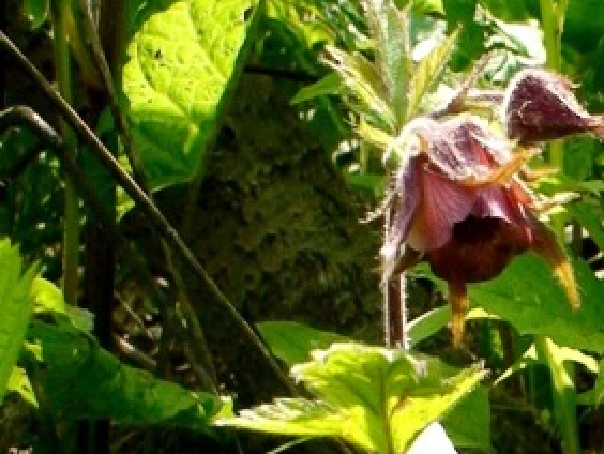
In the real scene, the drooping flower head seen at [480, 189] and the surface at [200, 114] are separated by 198 mm, point to point.
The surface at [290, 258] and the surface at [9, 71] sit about 63 mm from each other.
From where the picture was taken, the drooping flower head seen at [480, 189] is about 247 mm away.
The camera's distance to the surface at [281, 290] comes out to 474 mm.
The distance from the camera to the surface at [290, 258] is 474 mm.
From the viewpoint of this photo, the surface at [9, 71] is 463 mm away.
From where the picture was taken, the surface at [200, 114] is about 434 mm away.
